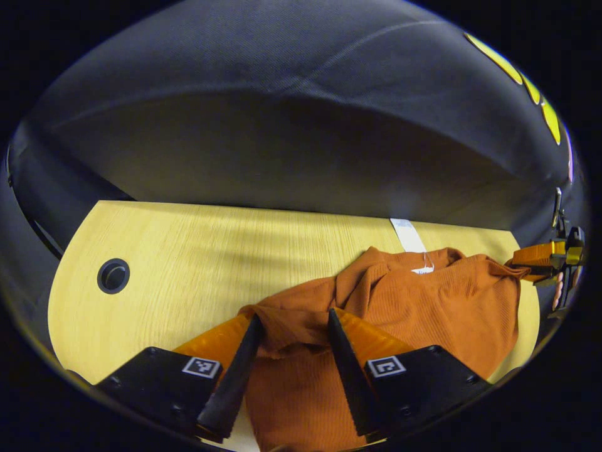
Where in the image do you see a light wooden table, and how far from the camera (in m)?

(182, 263), 0.20 m

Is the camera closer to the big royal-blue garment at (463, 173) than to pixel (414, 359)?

No big royal-blue garment in view, so I can't say.

